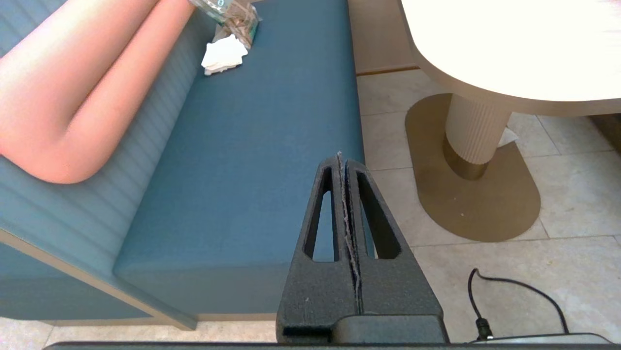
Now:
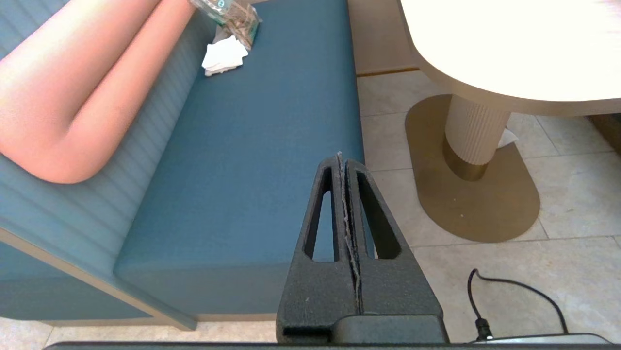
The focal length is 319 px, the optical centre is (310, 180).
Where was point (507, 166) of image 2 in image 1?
[507, 165]
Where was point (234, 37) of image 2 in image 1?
[233, 36]
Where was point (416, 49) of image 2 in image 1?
[416, 48]
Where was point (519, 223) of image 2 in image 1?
[520, 222]
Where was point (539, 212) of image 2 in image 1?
[539, 211]
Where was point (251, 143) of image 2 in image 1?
[251, 142]
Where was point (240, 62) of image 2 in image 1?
[240, 61]
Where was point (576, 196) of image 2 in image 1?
[576, 195]
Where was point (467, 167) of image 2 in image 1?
[467, 167]
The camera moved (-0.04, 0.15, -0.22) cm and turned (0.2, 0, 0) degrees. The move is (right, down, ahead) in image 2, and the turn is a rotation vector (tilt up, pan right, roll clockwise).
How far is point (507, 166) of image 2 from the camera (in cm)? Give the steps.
Match in image 1: (507, 165)
Lens distortion: small
Without the rotation = (507, 165) rotated by (-0.2, 0, 0) degrees = (507, 166)
Disparity in x = 507 − 507 = 0 px, too small to triangulate
Depth by eye ≈ 115.8 cm
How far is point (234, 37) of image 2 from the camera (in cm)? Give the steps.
Match in image 1: (233, 36)
Lens distortion: small
Without the rotation = (233, 36) rotated by (-0.2, 0, 0) degrees = (233, 37)
Disparity in x = 233 − 234 = -1 px, too small to triangulate
Depth by eye ≈ 107.8 cm
